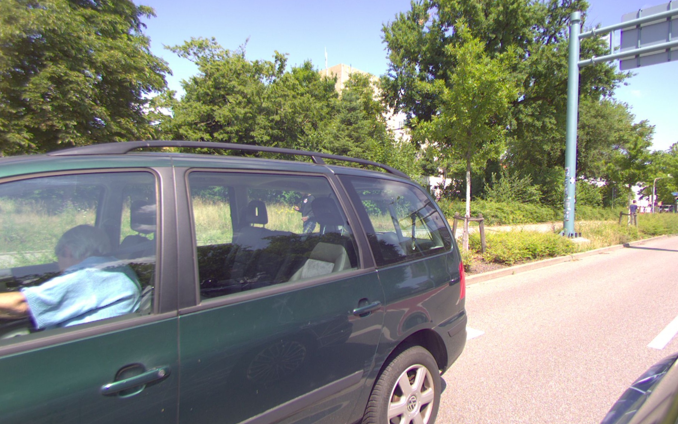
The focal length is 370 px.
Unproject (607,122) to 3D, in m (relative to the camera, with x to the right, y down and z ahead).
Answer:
(23.40, -7.47, 32.15)

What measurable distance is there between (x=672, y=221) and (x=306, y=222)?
969 inches

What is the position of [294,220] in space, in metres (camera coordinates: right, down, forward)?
(-0.28, 0.05, 2.29)

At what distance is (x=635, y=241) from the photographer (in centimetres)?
1439

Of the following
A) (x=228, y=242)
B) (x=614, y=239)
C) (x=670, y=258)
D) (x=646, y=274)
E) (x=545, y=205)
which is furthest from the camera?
(x=545, y=205)

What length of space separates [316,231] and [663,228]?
2155 centimetres

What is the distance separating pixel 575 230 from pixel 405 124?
929 cm

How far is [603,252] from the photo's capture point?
11864 millimetres

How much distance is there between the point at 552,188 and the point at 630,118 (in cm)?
2014

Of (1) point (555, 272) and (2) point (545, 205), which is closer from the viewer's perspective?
(1) point (555, 272)

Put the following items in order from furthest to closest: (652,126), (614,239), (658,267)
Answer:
(652,126) > (614,239) > (658,267)

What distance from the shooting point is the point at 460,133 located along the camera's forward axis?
8.76 m

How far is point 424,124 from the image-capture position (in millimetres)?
8512

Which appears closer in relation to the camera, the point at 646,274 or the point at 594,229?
the point at 646,274

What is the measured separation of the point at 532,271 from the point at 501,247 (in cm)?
81

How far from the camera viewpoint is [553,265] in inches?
359

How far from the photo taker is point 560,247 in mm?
10431

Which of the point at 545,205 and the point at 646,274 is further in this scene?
the point at 545,205

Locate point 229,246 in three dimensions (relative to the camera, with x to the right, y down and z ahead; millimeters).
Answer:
(-945, 285, 3229)

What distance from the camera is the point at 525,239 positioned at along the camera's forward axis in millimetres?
9784

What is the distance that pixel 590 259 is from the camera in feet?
33.5

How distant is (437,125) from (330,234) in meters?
5.85

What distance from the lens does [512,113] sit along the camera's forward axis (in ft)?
76.9
